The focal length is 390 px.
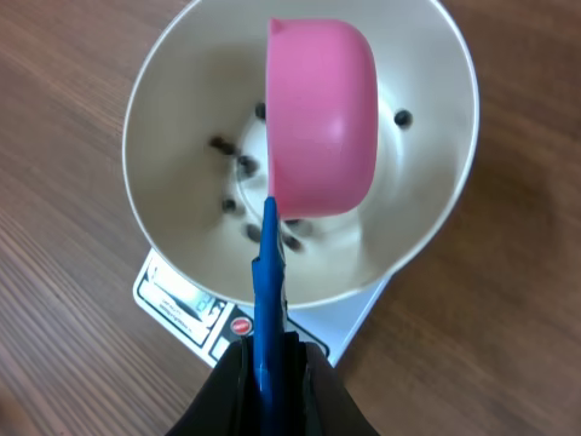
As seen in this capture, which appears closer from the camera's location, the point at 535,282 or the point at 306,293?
the point at 306,293

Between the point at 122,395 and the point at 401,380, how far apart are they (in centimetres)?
20.8

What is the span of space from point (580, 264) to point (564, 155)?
0.208 ft

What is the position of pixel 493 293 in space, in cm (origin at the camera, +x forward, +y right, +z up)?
(23.6, 12.0, -4.5)

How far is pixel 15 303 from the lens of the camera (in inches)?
13.43

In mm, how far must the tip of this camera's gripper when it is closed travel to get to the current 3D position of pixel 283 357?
19

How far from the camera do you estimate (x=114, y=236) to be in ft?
1.04

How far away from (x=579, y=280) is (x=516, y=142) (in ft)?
0.28

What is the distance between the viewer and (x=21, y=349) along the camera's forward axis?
332 mm

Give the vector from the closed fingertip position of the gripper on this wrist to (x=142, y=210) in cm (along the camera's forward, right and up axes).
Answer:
(10.1, -7.1, 3.9)

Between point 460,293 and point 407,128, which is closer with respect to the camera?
point 407,128

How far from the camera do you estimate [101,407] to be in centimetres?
30.2

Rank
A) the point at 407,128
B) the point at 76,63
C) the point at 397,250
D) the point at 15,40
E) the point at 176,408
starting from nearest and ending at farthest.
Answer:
1. the point at 397,250
2. the point at 407,128
3. the point at 176,408
4. the point at 76,63
5. the point at 15,40

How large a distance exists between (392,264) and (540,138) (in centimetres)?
15.2

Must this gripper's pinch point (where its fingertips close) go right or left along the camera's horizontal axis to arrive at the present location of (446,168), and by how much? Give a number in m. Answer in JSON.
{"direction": "right", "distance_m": 0.071}

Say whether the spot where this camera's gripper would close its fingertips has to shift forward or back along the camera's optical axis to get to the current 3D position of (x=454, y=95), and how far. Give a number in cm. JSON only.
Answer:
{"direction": "forward", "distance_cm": 7.2}

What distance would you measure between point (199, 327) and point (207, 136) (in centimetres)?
12.9

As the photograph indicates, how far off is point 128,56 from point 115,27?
36 mm

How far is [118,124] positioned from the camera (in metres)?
0.33

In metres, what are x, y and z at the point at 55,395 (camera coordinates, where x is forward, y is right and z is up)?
(0.316, -0.196, -0.147)

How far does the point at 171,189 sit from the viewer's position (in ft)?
0.72

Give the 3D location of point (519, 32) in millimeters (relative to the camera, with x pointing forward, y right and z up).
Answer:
(251, 144, 117)

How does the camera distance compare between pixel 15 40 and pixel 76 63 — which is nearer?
pixel 76 63

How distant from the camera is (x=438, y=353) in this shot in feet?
0.79

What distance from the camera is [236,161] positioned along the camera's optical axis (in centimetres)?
25.6

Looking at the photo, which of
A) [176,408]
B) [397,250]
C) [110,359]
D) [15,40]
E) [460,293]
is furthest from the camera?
[15,40]

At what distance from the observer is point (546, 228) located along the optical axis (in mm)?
232
